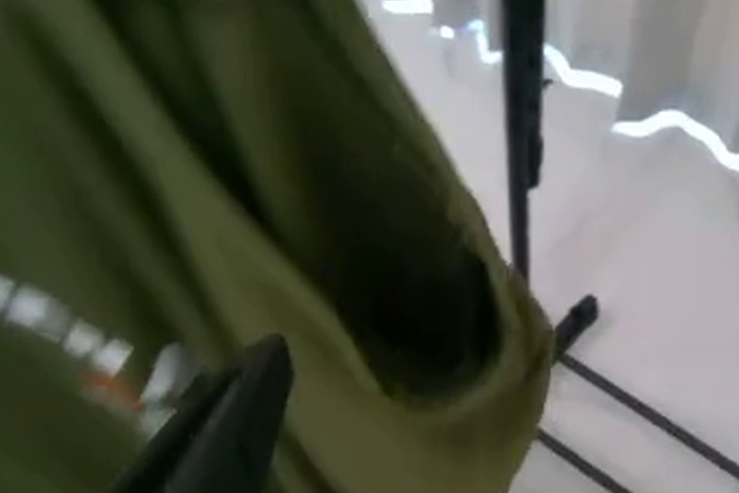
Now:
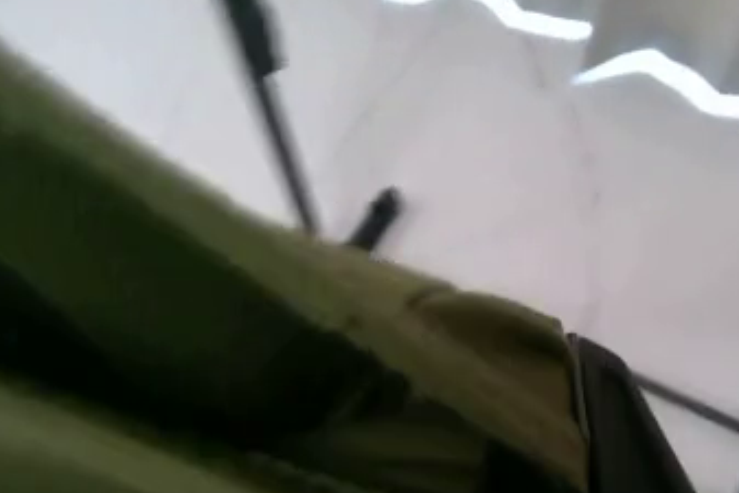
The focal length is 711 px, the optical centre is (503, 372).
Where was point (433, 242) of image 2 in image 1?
[620, 352]
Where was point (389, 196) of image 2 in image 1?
[586, 303]
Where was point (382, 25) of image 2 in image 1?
[605, 150]
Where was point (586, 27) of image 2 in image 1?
out of view
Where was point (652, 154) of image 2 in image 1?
out of view
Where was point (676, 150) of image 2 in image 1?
out of view
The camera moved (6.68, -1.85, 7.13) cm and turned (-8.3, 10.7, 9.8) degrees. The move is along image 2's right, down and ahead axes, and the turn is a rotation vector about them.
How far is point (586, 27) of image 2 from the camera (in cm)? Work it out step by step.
In image 1: out of view, so can't triangulate
Estimated depth ≈ 129.8 cm
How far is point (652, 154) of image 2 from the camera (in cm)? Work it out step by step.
In image 1: out of view, so can't triangulate
Estimated depth ≈ 126.1 cm
